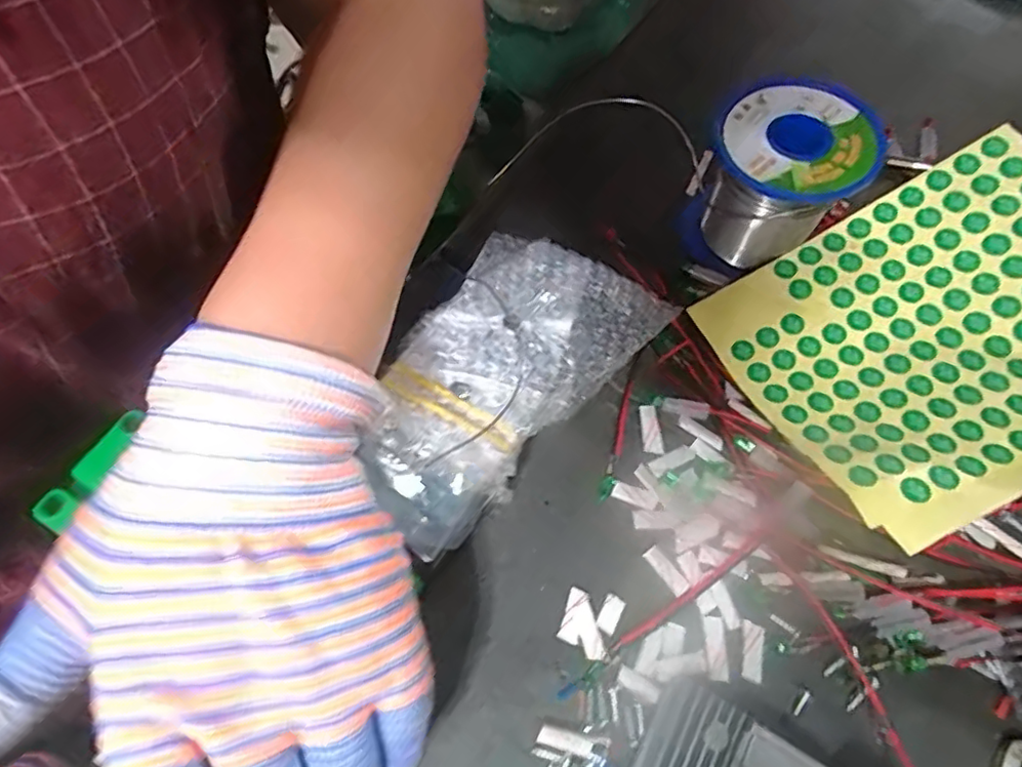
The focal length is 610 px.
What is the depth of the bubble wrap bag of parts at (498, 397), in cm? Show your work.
Edge pixels: (612, 268), (384, 509)
Actual size ≈ 13.9 cm
Size in pixels = sqrt((612 - 384)^2 + (509 - 268)^2) = 332 px
Depth = focal length * actual size / size in pixels = 610 * 13.9 / 332 = 25.5 cm
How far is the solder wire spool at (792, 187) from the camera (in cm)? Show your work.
Edge pixels: (687, 255), (865, 102)
Actual size ≈ 10.3 cm
Size in pixels = sqrt((865 - 687)^2 + (255 - 102)^2) = 235 px
Depth = focal length * actual size / size in pixels = 610 * 10.3 / 235 = 26.7 cm
